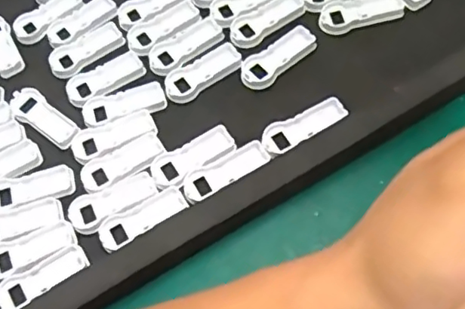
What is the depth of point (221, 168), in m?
0.345
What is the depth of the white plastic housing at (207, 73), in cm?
38.5
